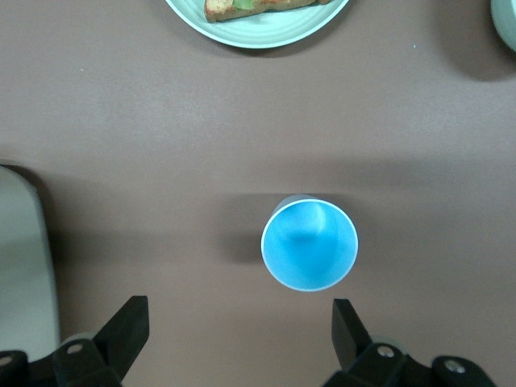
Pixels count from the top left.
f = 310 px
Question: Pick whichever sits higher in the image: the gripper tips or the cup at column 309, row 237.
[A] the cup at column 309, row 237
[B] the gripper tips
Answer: A

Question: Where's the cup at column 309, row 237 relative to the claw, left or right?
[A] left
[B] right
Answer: B

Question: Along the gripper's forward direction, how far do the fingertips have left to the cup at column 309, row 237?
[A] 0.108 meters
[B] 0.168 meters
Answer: B

